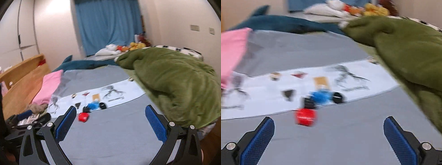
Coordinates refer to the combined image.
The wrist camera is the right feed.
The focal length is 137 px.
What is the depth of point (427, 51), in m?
0.552
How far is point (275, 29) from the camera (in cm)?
105.0
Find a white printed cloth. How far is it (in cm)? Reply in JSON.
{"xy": [276, 94], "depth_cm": 59.0}
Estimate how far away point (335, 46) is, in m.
1.029
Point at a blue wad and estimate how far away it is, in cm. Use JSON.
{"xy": [320, 96], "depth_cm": 58.0}
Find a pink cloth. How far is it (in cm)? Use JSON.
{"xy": [222, 59], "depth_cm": 70.1}
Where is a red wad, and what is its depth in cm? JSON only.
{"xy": [305, 116], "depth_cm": 48.3}
